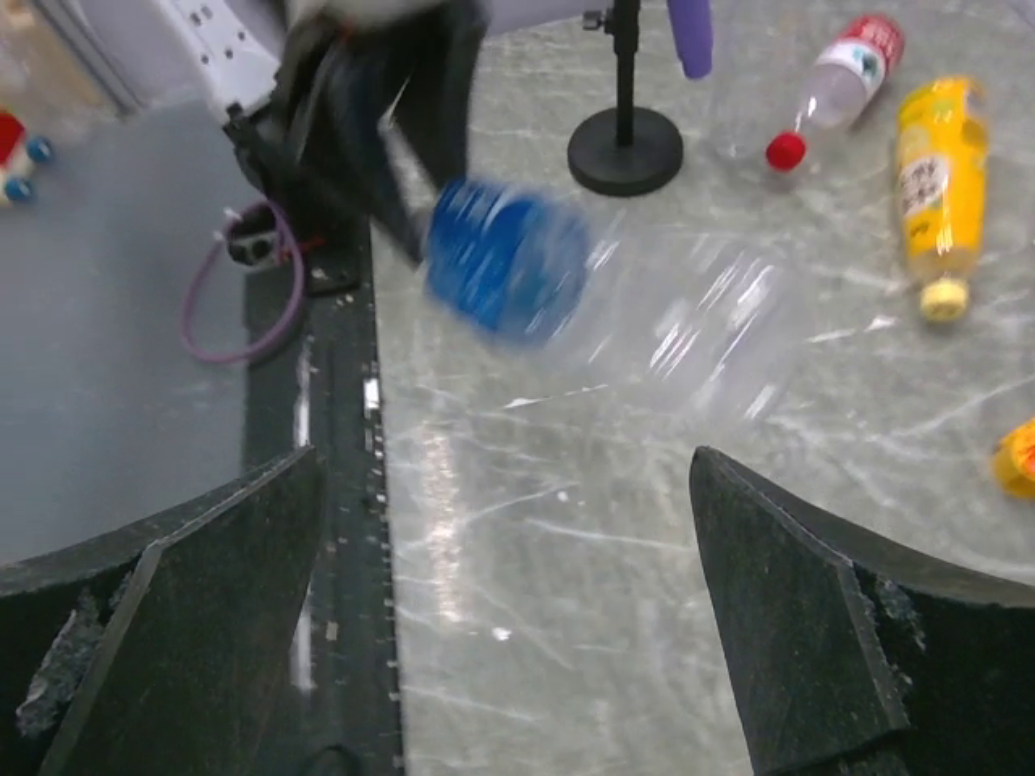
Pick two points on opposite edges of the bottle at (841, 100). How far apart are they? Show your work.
Actual span ≈ 6.1 cm
Endpoints: (807, 75), (860, 115)
Apparent span = √((860 - 807)² + (115 - 75)²) = 66 px
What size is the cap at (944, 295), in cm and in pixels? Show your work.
Actual span ≈ 3.3 cm
Endpoints: (944, 278), (944, 320)
Apparent span = 320 - 278 = 42 px
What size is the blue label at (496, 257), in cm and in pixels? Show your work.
Actual span ≈ 7.7 cm
Endpoints: (428, 235), (582, 286)
Apparent span = √((582 - 428)² + (286 - 235)²) = 162 px
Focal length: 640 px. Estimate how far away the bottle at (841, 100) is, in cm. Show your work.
Distance = focal length × actual span / apparent span = 640 × 6.1 / 66 = 59.2 cm
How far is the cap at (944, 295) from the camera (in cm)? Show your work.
Distance = focal length × actual span / apparent span = 640 × 3.3 / 42 = 50.3 cm
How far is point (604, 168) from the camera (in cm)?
61.3
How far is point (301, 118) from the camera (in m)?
0.285
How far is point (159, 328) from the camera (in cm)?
60.6
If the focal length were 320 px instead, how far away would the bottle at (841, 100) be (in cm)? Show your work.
Distance = focal length × actual span / apparent span = 320 × 6.1 / 66 = 29.6 cm
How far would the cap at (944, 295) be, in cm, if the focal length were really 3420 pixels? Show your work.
Distance = focal length × actual span / apparent span = 3420 × 3.3 / 42 = 268.7 cm
